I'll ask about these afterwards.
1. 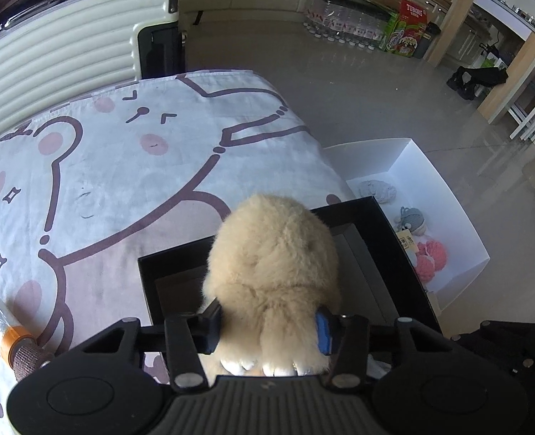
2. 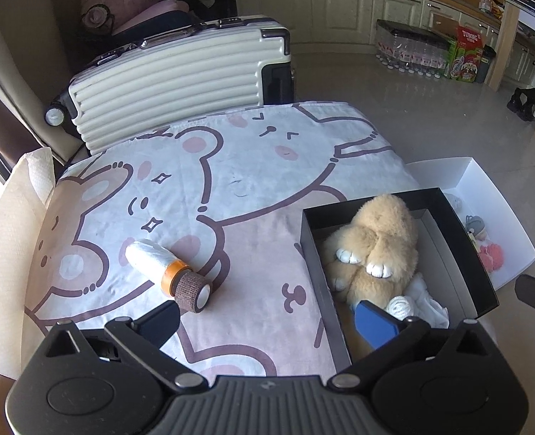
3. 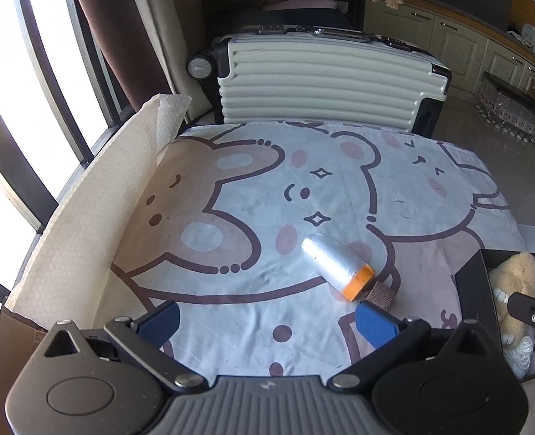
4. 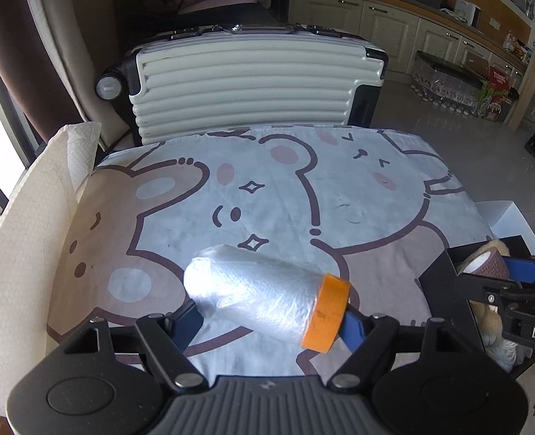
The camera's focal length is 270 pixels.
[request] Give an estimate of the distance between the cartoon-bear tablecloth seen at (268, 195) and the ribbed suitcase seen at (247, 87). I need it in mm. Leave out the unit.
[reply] 206
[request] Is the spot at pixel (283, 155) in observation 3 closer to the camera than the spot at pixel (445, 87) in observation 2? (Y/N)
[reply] Y.
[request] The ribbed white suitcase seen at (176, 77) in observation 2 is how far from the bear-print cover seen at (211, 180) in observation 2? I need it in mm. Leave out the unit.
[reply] 239
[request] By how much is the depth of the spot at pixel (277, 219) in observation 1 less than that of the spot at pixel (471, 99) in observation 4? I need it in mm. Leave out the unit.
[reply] 926
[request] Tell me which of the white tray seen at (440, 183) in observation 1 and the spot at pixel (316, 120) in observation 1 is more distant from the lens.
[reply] spot at pixel (316, 120) in observation 1
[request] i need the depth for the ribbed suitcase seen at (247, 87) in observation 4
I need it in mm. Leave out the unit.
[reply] 433
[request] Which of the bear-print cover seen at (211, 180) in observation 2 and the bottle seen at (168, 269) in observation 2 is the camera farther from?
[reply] bear-print cover
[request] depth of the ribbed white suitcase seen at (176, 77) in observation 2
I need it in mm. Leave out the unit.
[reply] 453
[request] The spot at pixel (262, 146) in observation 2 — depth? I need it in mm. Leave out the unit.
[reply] 472
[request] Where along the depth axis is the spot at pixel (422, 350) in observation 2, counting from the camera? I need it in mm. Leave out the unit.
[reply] 75
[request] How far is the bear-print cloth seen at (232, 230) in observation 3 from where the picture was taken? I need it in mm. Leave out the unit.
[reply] 373
